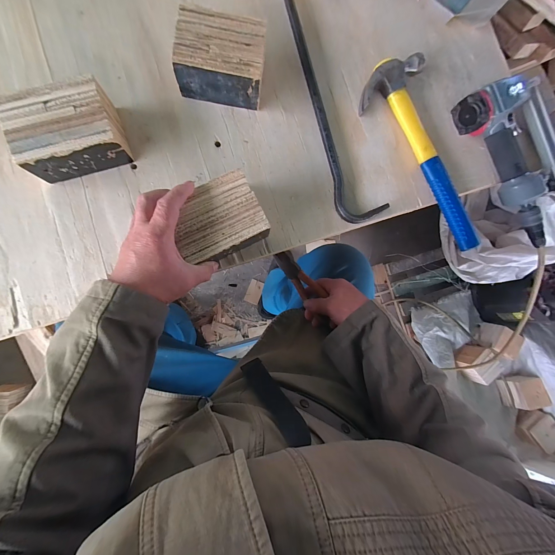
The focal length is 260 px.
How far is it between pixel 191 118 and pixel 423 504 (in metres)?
0.51

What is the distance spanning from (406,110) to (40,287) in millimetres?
611

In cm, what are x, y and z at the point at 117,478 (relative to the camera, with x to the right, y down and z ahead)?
(-16.2, 20.4, 26.2)

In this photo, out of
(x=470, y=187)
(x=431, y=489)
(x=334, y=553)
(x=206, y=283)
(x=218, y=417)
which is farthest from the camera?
(x=206, y=283)

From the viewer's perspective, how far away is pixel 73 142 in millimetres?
325

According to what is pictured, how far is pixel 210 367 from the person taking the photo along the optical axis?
0.47 meters

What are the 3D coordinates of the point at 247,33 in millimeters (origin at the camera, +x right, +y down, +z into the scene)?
(-41, -338, 357)

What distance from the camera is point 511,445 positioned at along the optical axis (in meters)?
0.88

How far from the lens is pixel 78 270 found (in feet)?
1.21

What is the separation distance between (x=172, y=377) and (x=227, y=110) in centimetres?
44.2

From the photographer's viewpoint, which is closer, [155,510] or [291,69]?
[155,510]

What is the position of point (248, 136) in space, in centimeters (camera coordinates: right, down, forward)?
(-4.5, -22.3, 40.7)

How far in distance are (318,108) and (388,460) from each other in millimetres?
456

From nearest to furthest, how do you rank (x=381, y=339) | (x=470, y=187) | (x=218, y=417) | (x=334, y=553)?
1. (x=334, y=553)
2. (x=218, y=417)
3. (x=381, y=339)
4. (x=470, y=187)

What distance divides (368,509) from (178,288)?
0.863 feet

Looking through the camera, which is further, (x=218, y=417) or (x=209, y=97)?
(x=209, y=97)

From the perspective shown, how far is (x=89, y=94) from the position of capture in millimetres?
331

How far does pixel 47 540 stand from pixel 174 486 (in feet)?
0.43

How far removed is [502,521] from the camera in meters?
0.15

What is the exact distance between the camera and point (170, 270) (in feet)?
0.99

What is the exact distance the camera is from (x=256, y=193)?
1.329 feet

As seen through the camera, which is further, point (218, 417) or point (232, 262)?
point (232, 262)

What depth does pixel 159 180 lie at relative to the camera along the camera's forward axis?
1.276ft
